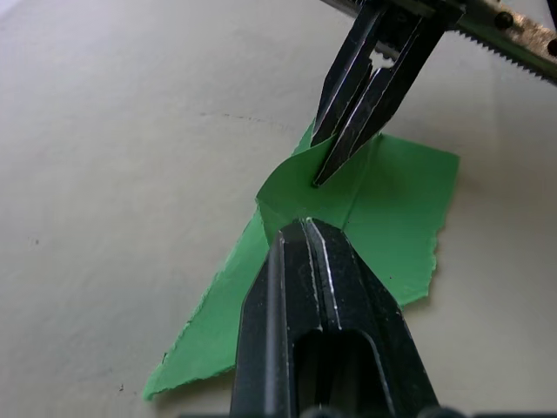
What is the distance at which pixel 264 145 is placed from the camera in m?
0.162

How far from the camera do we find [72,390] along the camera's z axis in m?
0.099

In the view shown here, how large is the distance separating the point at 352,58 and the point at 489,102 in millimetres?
101

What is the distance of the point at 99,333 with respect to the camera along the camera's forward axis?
0.355 ft

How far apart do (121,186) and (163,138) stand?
0.031m

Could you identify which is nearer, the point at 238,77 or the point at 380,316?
the point at 380,316

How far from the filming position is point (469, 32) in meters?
0.125

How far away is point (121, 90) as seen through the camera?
173mm

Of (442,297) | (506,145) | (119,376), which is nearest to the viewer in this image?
(119,376)

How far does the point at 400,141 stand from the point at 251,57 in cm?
9.7

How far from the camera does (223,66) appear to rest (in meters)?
0.192

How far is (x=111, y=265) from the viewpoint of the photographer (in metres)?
0.120

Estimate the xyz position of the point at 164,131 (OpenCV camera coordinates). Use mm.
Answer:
(-53, -35, 160)

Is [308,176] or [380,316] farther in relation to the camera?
[308,176]

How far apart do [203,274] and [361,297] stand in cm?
7.3

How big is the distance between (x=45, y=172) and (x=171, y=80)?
7.7 centimetres

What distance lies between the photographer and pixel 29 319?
0.109 m

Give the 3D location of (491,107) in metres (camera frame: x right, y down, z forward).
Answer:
(0.117, -0.055, 0.186)

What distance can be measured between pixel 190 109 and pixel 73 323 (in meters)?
0.109

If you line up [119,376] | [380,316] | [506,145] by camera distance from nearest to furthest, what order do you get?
1. [380,316]
2. [119,376]
3. [506,145]

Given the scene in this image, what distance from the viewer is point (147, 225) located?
131 millimetres

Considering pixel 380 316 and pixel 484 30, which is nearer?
pixel 380 316

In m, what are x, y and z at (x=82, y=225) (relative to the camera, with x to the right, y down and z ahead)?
(-0.074, 0.007, 0.129)
